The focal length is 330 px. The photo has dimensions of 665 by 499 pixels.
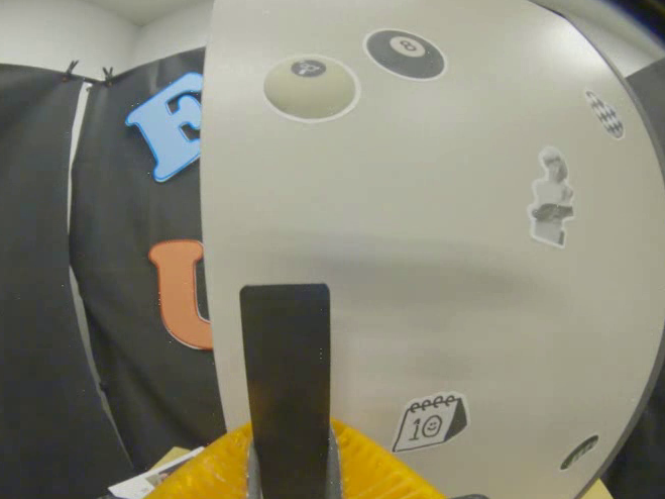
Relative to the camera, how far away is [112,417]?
30.06 inches

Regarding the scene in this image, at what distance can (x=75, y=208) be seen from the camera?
81.1 cm

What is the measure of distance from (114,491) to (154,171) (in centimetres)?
91.1

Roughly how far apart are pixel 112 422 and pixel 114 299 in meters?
0.488

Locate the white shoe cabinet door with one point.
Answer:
(440,262)

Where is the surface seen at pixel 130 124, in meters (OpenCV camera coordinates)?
(-0.603, -0.488, 0.837)

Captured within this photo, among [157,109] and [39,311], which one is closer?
[39,311]

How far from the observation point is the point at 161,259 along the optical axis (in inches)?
31.49

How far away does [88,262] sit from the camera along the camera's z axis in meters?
0.799

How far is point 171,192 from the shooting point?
0.815 metres

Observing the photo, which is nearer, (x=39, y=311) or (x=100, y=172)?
(x=39, y=311)

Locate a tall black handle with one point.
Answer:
(286,383)

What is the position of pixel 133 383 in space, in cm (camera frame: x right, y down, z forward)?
(-58.8, 43.8, 77.5)

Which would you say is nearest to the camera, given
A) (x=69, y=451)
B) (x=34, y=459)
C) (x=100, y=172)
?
(x=34, y=459)

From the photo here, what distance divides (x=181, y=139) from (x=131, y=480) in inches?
38.02

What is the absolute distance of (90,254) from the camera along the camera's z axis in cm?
80.1

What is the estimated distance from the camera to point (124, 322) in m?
0.788

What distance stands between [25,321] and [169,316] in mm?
427

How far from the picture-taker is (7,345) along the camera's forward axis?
495mm
